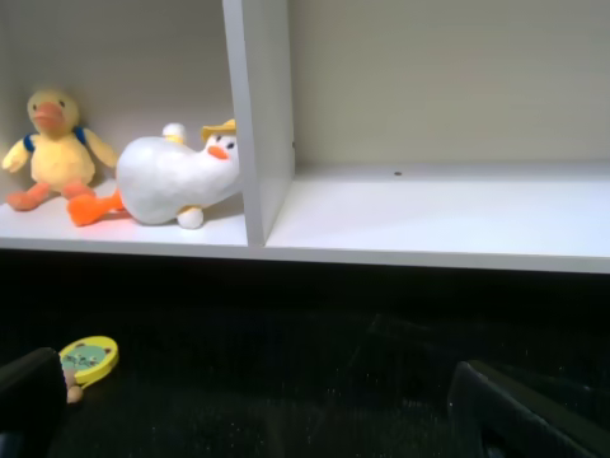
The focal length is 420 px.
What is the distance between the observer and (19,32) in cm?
42.9

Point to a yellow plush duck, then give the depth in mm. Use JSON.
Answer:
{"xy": [52, 146], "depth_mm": 410}

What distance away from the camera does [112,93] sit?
1.485ft

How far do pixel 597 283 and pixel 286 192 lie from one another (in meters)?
0.30

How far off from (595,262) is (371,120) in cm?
24.7

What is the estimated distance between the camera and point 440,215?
0.35 m

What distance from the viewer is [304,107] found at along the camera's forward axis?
455 millimetres

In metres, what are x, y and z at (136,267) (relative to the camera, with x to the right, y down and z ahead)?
(-0.194, 0.045, 0.462)

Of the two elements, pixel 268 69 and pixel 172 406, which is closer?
pixel 172 406

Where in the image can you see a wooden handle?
[69,378]

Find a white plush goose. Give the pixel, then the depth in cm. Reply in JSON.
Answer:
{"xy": [177, 180], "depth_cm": 32.3}

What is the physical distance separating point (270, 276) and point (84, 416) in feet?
0.70

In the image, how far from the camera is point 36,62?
0.44 metres

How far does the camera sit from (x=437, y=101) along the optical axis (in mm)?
442

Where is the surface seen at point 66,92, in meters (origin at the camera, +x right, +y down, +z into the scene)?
(-0.274, -0.158, 0.453)

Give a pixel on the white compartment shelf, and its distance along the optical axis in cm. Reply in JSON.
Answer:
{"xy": [258, 127], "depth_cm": 29.7}

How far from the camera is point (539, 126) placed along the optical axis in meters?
0.45

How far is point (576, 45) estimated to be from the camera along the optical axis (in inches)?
16.30

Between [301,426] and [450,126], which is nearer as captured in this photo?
[301,426]

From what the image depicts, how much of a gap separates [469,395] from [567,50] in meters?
0.43
